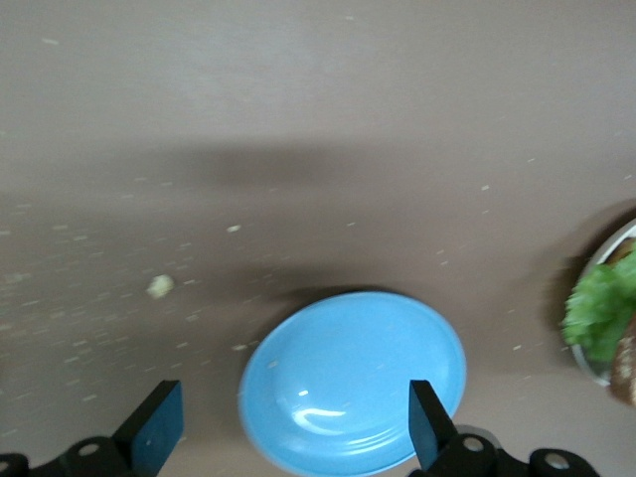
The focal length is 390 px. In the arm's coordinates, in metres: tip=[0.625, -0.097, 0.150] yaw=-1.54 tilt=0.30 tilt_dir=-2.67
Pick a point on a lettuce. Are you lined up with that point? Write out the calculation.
Lettuce: pixel (601, 302)
Where the gripper would land: (282, 251)
Error right in the image ≈ 0.271 m
Error up in the image ≈ -0.051 m
Image right, in the arm's axes = (cos(yaw), sin(yaw)) = (cos(-1.54), sin(-1.54)) = (0.031, -1.000)
Image up, in the arm's axes = (-sin(yaw), cos(yaw)) = (1.000, 0.031)
Move = error right · image right + error up · image up = 0.271 · (0.031, -1.000) + (-0.051) · (1.000, 0.031) = (-0.043, -0.273) m
Goal = tip + move = (0.625, -0.097) + (-0.043, -0.273) = (0.582, -0.370) m
Distance to move = √((-0.043)² + (-0.273)²) = 0.276 m
Lined up (within 0.02 m)? 0.276 ≥ 0.02, so no
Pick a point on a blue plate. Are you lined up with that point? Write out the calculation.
Blue plate: pixel (323, 397)
Where the gripper would land: (282, 251)
Error right in the image ≈ 0.030 m
Error up in the image ≈ -0.145 m
Image right, in the arm's axes = (cos(yaw), sin(yaw)) = (cos(-1.54), sin(-1.54)) = (0.031, -1.000)
Image up, in the arm's axes = (-sin(yaw), cos(yaw)) = (1.000, 0.031)
Move = error right · image right + error up · image up = 0.030 · (0.031, -1.000) + (-0.145) · (1.000, 0.031) = (-0.144, -0.034) m
Goal = tip + move = (0.625, -0.097) + (-0.144, -0.034) = (0.481, -0.131) m
Distance to move = √((-0.144)² + (-0.034)²) = 0.148 m
Lined up (within 0.02 m)? 0.148 ≥ 0.02, so no
